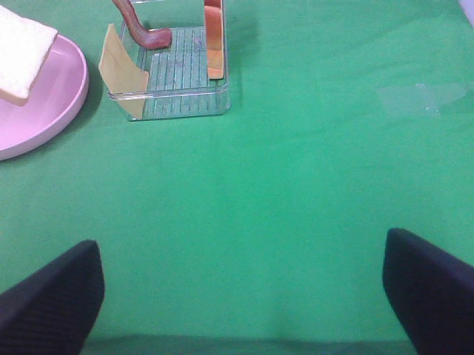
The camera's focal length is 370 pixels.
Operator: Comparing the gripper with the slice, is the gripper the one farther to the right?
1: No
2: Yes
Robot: 2
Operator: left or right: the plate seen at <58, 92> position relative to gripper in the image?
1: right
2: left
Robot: 2
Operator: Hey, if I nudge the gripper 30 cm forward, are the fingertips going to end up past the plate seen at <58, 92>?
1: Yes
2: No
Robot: 2
